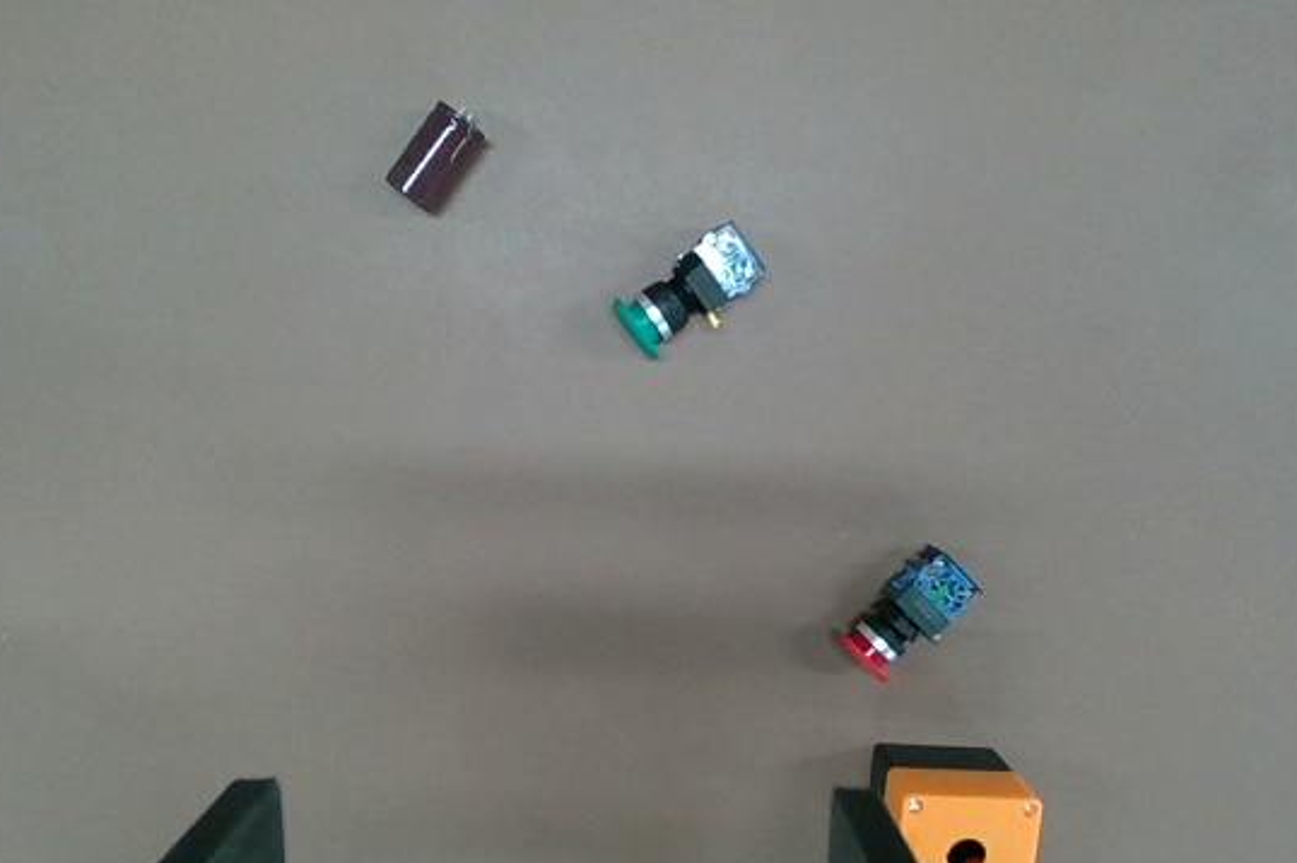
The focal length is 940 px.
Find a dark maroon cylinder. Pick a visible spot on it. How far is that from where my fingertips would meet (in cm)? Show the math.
Where the fingertips would meet: pixel (564, 806), depth ≈ 16.4 cm
Dark maroon cylinder: pixel (444, 148), depth ≈ 48.5 cm
Ahead = object depth - fingertip depth = 48.5 - 16.4 = 32.1 cm
Right of the fingertips ≈ -8.3 cm
Down from the fingertips ≈ -22.6 cm
Straight-line distance = √(ahead² + right² + down²) = √(32.1² + (-8.3)² + (-22.6)²) = 40.1 cm
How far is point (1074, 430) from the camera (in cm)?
53.7
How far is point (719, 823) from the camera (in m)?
0.576
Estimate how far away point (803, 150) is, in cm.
51.1
